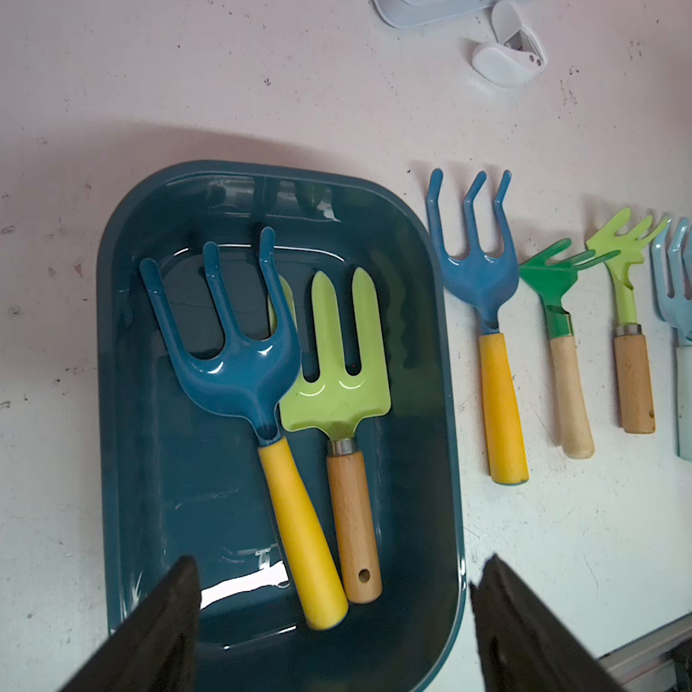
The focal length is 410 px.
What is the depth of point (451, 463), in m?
0.216
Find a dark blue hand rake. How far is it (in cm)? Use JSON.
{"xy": [231, 369], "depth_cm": 22.7}
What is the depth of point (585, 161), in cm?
37.5
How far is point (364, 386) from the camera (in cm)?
25.8
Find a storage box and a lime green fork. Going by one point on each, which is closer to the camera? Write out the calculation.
Storage box: pixel (185, 496), depth ≈ 22.5 cm
Lime green fork: pixel (342, 381), depth ≈ 25.4 cm
Depths: 22.5 < 25.4
Closer: storage box
